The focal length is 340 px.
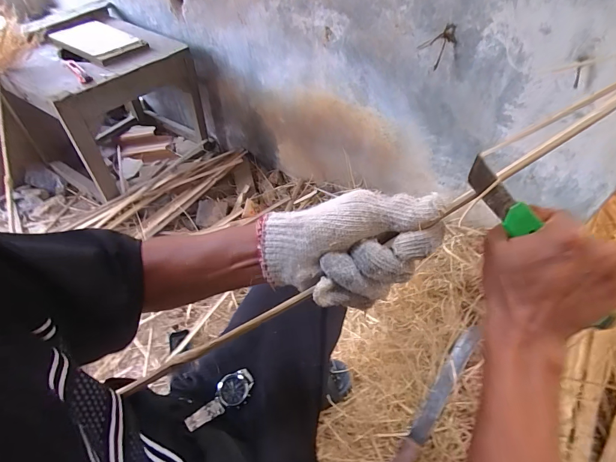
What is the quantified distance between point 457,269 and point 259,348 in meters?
0.605

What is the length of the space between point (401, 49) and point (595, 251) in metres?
0.709

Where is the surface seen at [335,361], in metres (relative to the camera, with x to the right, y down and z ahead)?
(0.066, 0.310, 0.804)

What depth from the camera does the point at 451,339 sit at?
76.8cm

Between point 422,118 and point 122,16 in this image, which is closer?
point 422,118

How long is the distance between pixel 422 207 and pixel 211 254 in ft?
0.626

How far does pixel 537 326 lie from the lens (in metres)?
0.240

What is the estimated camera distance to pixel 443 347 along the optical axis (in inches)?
30.08

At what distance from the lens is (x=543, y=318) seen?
239mm

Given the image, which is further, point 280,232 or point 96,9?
point 96,9

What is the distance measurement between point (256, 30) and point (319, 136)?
360mm

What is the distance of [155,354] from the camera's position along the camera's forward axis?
842 mm

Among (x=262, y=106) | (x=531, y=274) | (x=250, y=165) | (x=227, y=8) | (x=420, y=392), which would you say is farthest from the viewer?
(x=250, y=165)

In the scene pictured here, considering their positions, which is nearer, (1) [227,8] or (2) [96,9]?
(1) [227,8]

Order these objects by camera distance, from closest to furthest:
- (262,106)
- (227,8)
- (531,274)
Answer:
(531,274) → (227,8) → (262,106)

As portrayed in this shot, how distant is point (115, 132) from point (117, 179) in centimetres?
29.1

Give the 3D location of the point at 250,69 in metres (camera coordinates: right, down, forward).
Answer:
(-0.185, -0.523, 1.095)

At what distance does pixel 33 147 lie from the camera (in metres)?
1.261

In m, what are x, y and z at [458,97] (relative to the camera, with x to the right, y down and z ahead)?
(0.347, -0.307, 0.780)

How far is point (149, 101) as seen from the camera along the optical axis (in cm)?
158.2

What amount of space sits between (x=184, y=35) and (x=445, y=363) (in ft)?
4.294

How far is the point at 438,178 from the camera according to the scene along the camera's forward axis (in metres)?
0.950

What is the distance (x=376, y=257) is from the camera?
24.3 cm
